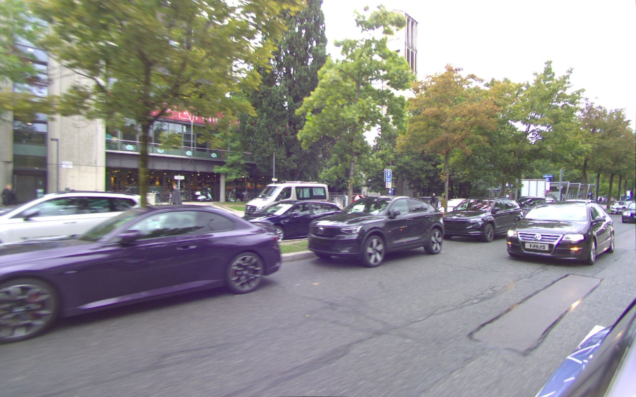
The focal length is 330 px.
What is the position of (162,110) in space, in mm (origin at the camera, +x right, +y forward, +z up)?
(-3237, 7035, 1744)

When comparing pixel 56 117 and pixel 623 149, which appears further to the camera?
pixel 623 149

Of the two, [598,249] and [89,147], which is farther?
[89,147]

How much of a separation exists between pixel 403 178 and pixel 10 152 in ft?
171

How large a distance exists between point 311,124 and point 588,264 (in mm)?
8151

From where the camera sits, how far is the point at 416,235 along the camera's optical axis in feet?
27.5

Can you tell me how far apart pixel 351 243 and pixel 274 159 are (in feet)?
67.0

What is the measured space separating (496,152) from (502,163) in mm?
1357

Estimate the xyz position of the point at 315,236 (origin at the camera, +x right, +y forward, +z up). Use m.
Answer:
(0.04, 7.64, -0.93)

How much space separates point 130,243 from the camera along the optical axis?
4261 millimetres

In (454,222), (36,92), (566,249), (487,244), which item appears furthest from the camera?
(454,222)

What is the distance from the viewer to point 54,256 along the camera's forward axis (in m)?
3.74

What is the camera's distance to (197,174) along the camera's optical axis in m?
39.6

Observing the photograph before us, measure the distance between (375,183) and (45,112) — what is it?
119 ft

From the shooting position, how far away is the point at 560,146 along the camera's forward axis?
57.7 ft

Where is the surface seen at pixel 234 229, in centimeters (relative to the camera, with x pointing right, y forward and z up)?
(-129, 533, -55)

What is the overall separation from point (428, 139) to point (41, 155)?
2751 centimetres

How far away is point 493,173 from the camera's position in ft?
61.8

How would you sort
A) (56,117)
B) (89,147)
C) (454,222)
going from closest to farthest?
1. (56,117)
2. (454,222)
3. (89,147)

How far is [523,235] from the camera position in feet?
26.3

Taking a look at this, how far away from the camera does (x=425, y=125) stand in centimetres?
1528

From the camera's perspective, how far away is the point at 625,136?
2954cm

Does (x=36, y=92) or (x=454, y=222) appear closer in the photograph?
(x=36, y=92)
